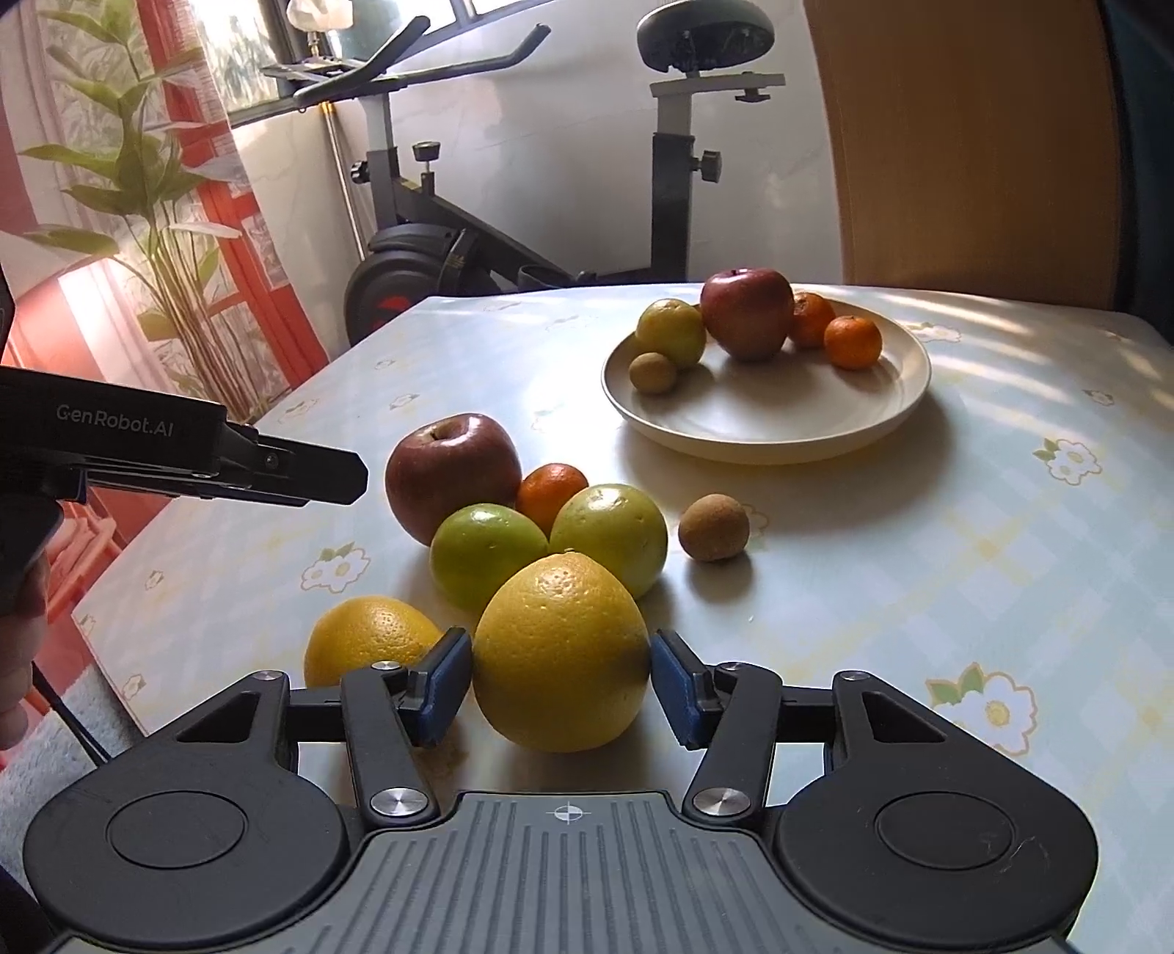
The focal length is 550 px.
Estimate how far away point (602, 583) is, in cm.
13.2
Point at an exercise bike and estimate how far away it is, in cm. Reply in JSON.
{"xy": [456, 241], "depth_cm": 94.6}
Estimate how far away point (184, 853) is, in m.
0.040
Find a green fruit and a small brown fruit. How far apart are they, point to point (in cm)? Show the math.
Green fruit: at (670, 331), depth ≈ 32.5 cm
Small brown fruit: at (651, 373), depth ≈ 31.9 cm
Gap across the image ≈ 3.3 cm
Depth gap = 32.5 - 31.9 = 0.6 cm
Total distance = √(gap across the image² + depth gap²) = √(3.3² + 0.6²) = 3.4 cm
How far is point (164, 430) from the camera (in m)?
0.113
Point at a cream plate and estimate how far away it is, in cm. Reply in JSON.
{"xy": [770, 423], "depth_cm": 28.2}
